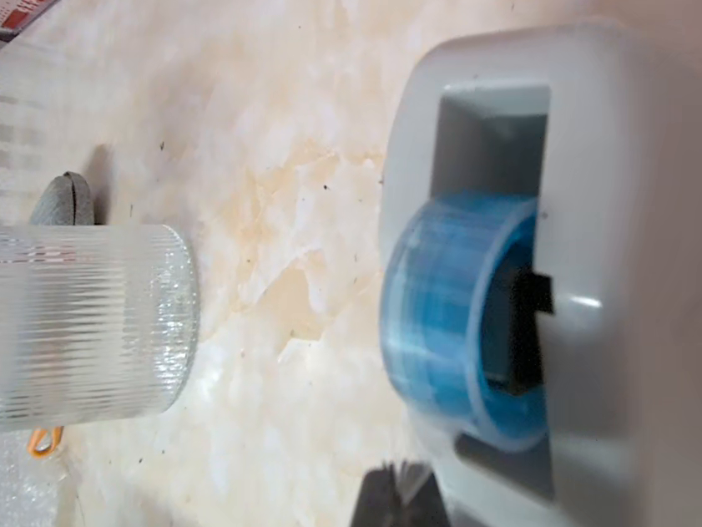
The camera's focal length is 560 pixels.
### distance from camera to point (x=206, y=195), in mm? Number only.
269

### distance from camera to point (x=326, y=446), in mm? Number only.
198

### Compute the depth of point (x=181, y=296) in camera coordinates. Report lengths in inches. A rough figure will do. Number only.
11

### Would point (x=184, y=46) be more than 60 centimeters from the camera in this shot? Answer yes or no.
No

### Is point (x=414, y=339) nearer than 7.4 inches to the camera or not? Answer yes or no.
Yes

